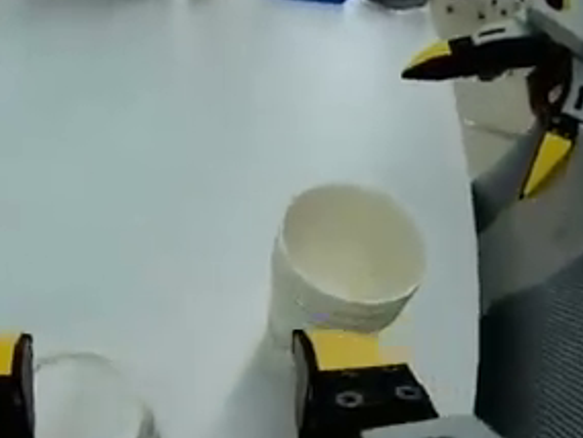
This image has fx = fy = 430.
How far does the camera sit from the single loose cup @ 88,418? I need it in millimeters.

141 millimeters

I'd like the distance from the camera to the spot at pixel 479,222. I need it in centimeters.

40.0 centimeters

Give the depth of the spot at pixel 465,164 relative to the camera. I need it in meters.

0.432 meters

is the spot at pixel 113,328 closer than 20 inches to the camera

Yes

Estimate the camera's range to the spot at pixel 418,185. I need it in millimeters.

399 millimeters

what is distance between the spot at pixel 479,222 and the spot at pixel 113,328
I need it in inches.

13.2 inches

